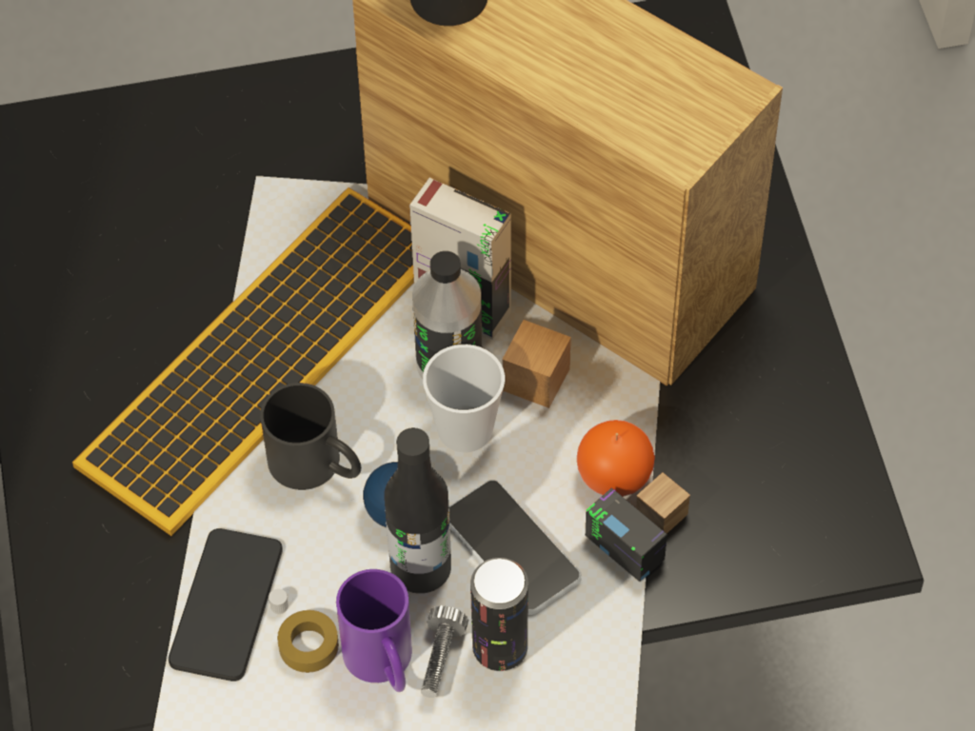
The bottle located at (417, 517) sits 2.37 m from the camera.
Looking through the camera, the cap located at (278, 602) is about 2.46 m away.
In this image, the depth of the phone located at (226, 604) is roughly 2.47 m.
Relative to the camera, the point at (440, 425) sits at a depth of 2.54 m.
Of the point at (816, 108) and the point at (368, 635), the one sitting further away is the point at (816, 108).
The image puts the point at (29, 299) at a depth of 2.68 m.
